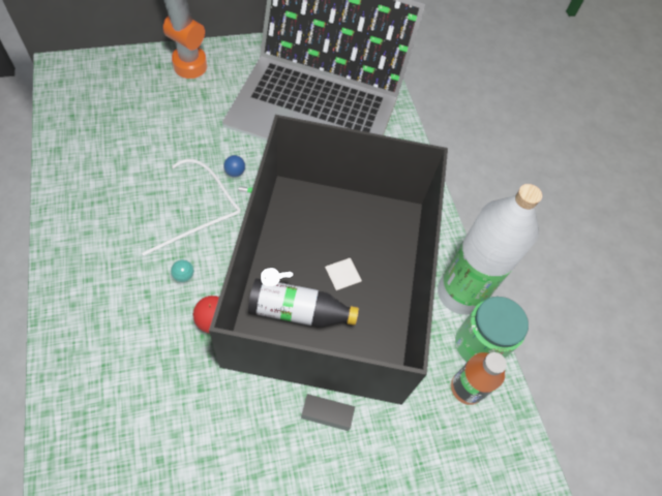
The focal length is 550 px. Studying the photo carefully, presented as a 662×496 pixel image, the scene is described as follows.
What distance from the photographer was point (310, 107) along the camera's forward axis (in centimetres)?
116.9

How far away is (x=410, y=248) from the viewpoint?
40.68 inches

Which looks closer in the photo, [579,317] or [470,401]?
[470,401]

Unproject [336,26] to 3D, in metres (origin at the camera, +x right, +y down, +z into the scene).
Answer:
(0.012, -0.462, 1.155)

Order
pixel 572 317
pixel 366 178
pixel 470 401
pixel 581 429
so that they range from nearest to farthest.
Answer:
pixel 470 401 → pixel 366 178 → pixel 581 429 → pixel 572 317

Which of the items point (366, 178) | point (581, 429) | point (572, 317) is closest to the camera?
point (366, 178)

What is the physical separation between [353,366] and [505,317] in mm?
260

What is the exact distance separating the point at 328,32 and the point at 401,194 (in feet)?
1.283

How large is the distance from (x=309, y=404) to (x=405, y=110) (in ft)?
2.221

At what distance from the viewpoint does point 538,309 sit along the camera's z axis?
1914 millimetres

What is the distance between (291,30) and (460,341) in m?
0.738

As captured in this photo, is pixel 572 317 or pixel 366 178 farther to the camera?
pixel 572 317

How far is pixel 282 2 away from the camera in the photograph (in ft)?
3.791

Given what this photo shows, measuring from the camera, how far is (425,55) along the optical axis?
2.489 meters

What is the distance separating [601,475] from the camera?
65.38 inches

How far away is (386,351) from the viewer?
93.0 centimetres

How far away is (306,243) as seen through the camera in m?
1.019

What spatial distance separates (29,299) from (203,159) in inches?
15.80

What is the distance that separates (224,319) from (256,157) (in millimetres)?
406

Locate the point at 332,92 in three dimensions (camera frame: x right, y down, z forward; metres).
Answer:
(0.003, -0.336, 1.196)

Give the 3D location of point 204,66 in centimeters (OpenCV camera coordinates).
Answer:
(-27.3, -39.1, 119.0)

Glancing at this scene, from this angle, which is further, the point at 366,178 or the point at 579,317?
the point at 579,317

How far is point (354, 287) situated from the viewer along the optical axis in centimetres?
98.3
